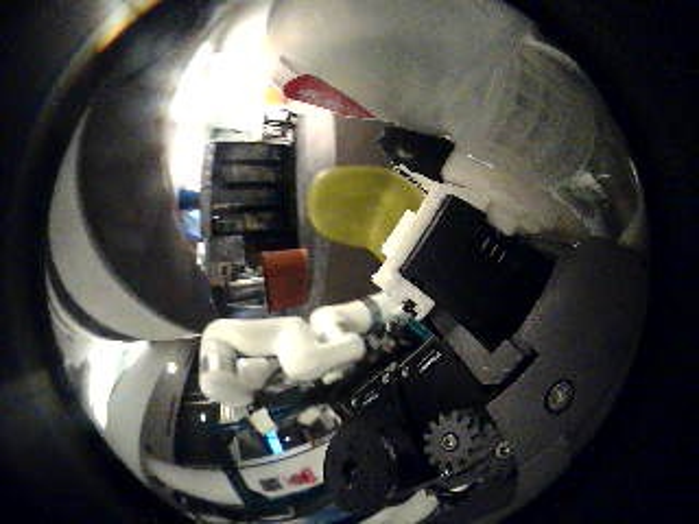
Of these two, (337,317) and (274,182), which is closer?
(337,317)

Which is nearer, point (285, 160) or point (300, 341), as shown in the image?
point (300, 341)

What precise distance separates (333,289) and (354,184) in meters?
1.968

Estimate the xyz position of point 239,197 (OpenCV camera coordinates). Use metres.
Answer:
(-2.061, -1.158, 2.683)

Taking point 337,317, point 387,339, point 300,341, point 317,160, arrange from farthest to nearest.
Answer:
point 317,160
point 387,339
point 337,317
point 300,341

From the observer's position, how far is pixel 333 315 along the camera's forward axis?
1.414 feet

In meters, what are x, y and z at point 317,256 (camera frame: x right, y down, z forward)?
(-0.491, -0.036, 2.657)

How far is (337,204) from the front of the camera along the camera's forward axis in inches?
31.84

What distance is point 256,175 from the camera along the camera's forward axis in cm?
273.2

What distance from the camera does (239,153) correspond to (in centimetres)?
242.5

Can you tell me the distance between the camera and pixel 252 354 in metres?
0.304

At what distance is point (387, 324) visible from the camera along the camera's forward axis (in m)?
0.608

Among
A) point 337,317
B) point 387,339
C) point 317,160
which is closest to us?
point 337,317

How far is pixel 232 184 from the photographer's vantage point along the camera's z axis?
2.546m

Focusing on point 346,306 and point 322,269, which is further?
point 322,269

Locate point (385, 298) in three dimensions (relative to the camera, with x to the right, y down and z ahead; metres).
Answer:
(0.123, 0.130, 0.536)

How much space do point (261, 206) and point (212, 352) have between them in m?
3.257

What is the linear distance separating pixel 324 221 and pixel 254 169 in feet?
9.495

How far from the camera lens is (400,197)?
2.669ft

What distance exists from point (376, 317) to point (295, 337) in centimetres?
25.4

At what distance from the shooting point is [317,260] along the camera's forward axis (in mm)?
2675

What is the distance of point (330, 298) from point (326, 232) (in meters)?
1.856

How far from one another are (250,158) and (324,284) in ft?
9.042
